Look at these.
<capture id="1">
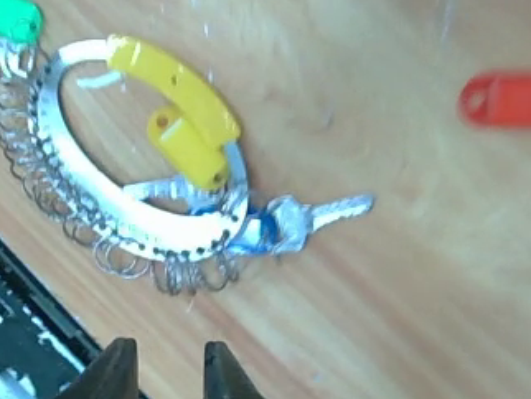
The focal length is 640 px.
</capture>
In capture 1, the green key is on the left.
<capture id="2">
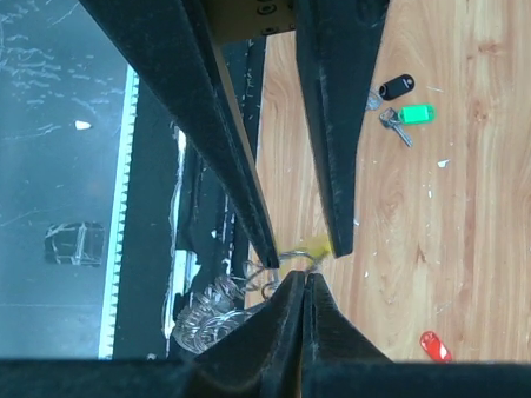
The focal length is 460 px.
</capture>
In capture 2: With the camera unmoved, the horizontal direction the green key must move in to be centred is left.
